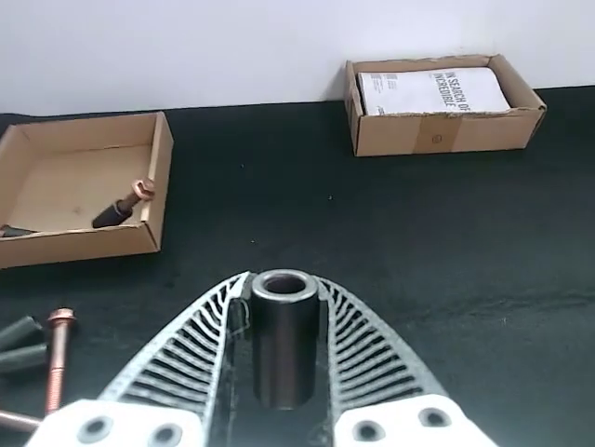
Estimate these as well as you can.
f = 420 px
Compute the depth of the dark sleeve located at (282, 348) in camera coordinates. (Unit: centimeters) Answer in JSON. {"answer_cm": 11.8}
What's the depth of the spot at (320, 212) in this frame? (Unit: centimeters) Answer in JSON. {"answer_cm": 38.9}
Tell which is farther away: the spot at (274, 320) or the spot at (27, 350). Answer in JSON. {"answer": "spot at (27, 350)"}
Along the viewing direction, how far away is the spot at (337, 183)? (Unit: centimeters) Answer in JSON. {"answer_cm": 41.5}
